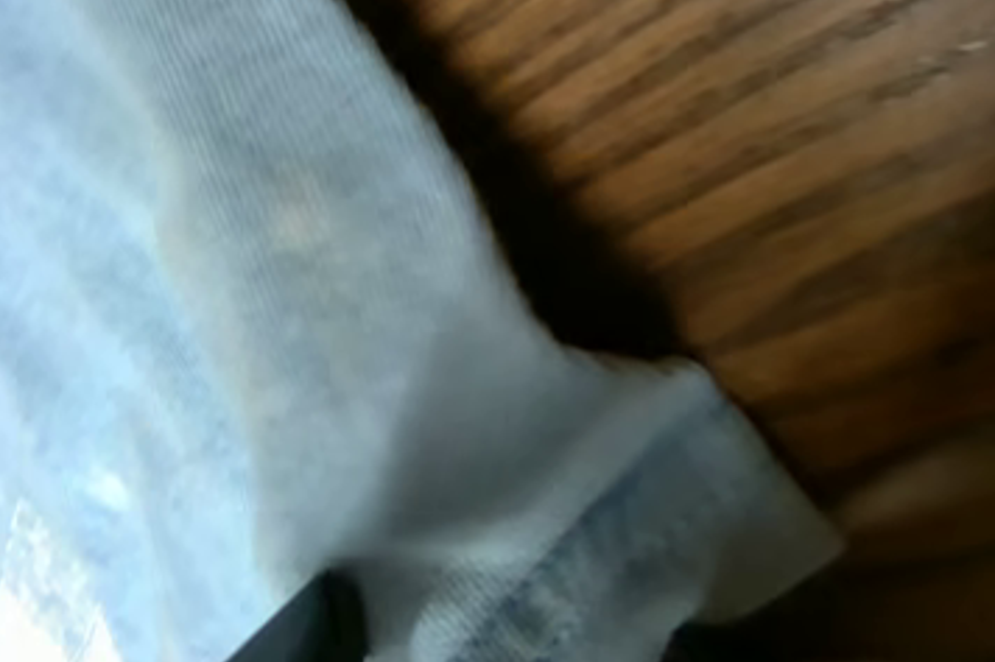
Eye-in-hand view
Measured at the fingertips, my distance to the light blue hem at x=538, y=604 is 8 millimetres.
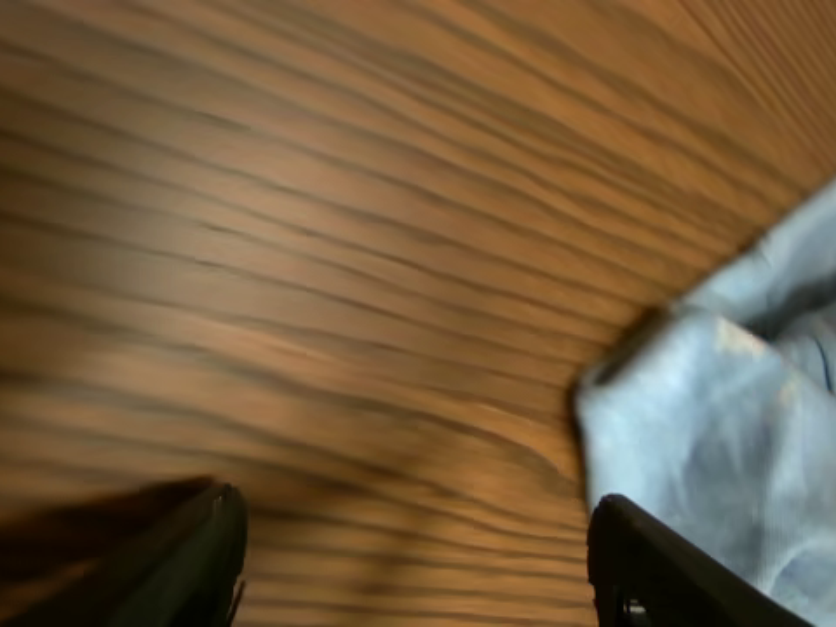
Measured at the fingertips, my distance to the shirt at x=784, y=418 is 108 millimetres.
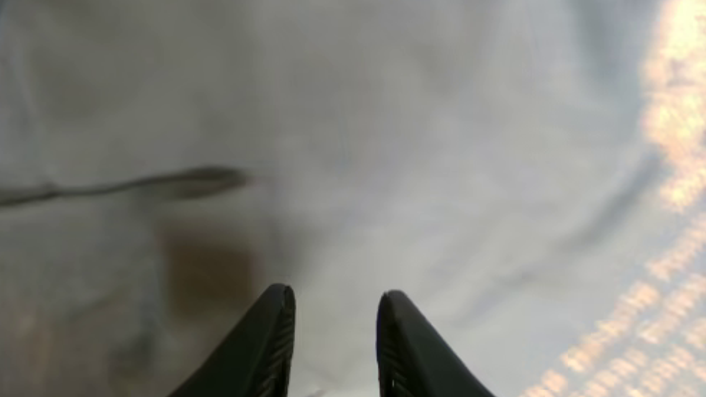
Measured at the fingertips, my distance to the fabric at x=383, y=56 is 65 millimetres.
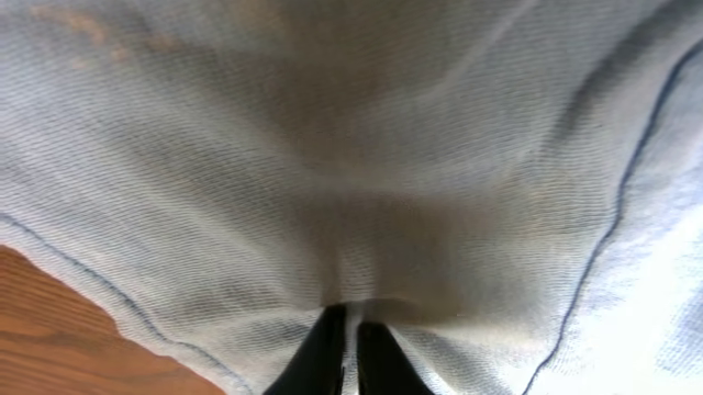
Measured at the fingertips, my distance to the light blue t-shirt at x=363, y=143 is 51 millimetres.
